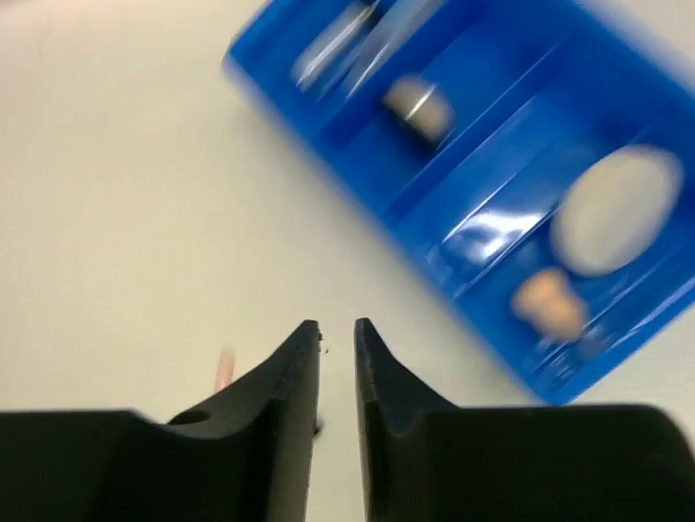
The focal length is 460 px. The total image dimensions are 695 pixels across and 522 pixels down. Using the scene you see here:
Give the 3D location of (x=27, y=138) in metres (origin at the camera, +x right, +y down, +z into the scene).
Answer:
(-0.345, -0.132, 0.492)

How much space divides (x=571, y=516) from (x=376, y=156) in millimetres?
372

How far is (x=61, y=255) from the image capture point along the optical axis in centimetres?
46.9

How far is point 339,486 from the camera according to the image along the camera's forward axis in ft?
1.245

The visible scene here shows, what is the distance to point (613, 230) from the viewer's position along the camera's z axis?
29.7 cm

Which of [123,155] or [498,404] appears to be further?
[123,155]

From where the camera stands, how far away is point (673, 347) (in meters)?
0.324

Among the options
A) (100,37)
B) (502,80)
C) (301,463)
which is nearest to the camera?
(301,463)

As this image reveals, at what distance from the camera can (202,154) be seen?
437 mm

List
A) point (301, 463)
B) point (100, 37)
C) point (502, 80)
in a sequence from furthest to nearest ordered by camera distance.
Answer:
point (100, 37), point (502, 80), point (301, 463)

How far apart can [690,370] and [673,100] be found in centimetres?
18.8

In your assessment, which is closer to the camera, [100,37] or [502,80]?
[502,80]

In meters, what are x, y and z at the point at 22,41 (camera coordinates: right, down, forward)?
(-0.356, -0.241, 0.504)

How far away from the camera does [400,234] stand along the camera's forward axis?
0.322m

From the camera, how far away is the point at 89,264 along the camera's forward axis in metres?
0.460

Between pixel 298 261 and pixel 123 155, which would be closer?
pixel 298 261

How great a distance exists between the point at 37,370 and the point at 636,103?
0.589 m

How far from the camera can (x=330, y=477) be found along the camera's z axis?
15.05 inches

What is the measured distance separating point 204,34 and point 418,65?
22.0cm

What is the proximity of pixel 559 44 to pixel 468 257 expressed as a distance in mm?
164

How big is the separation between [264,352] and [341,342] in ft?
0.236

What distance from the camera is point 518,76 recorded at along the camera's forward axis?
36.3 centimetres

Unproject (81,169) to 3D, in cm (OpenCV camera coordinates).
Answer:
(-27.4, -9.4, 47.1)
